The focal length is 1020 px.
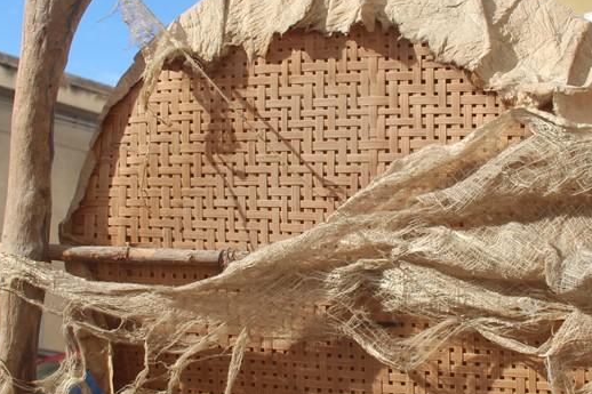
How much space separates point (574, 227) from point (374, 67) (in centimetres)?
39

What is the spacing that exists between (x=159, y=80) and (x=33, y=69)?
0.20m

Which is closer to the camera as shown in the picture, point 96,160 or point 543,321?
point 543,321

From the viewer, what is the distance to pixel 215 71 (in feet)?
5.38

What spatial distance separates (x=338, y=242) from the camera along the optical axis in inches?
58.1

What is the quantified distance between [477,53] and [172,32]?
48 centimetres

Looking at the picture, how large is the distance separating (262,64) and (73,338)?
53 centimetres

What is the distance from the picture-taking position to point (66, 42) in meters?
1.68

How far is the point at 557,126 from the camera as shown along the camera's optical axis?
1420mm

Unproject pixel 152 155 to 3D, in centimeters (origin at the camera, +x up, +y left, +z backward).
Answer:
(7, 23, -166)

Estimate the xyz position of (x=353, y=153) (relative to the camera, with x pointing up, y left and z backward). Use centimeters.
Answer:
(7, -9, -156)

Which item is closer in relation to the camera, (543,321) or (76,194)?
(543,321)

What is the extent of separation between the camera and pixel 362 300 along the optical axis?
151cm

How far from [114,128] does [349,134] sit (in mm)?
403

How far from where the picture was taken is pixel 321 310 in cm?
151

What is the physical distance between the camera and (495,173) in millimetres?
1435

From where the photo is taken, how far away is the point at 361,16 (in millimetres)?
1574

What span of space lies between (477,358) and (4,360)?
2.44 ft

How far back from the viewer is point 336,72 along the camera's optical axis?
159 centimetres

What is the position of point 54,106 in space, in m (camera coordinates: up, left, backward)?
(0.15, 0.40, -1.74)
